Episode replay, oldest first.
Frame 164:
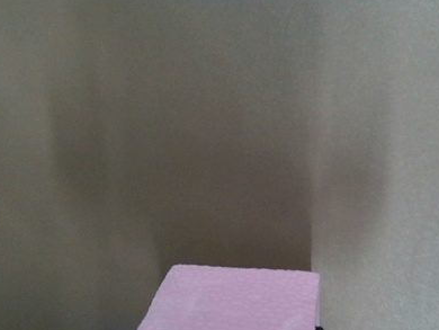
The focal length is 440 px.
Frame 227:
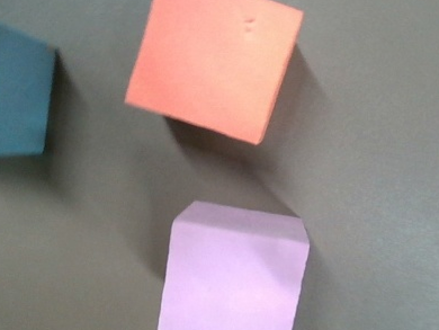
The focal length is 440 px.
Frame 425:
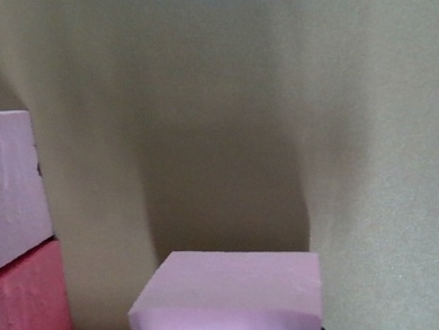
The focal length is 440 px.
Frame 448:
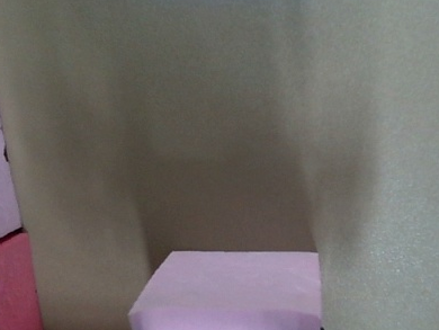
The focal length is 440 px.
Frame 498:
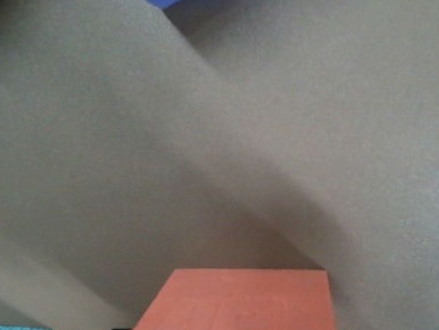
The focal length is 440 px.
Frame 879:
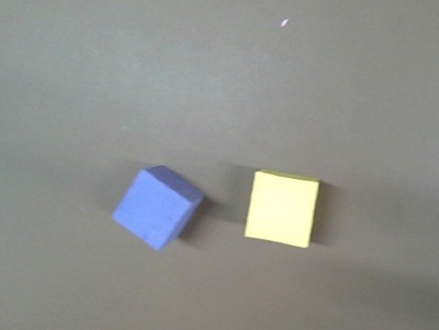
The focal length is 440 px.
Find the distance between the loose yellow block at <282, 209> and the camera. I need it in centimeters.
About 41.0 centimetres
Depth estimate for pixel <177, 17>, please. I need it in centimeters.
About 48.4 centimetres
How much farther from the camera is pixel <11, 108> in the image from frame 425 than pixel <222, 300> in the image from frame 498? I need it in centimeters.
6.6 centimetres
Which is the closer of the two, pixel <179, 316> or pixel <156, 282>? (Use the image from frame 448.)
Pixel <179, 316>
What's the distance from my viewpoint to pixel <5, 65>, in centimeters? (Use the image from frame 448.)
About 19.0 centimetres
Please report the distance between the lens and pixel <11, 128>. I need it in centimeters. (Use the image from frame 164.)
About 21.5 centimetres
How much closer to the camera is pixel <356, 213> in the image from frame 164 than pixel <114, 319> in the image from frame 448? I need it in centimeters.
3.0 centimetres
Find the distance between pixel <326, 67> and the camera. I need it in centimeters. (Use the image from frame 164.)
About 17.3 centimetres
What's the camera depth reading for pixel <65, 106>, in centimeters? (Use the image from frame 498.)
About 18.0 centimetres
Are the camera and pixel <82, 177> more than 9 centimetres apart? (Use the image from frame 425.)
Yep
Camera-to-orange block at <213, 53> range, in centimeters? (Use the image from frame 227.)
About 19.1 centimetres
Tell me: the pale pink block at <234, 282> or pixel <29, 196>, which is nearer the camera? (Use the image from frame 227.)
The pale pink block at <234, 282>
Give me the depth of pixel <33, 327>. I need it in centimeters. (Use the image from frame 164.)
About 22.4 centimetres
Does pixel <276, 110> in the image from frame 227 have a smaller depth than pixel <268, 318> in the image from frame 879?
Yep
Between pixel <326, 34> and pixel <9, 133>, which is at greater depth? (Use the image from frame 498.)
Pixel <9, 133>
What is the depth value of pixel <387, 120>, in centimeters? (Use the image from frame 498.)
About 15.7 centimetres
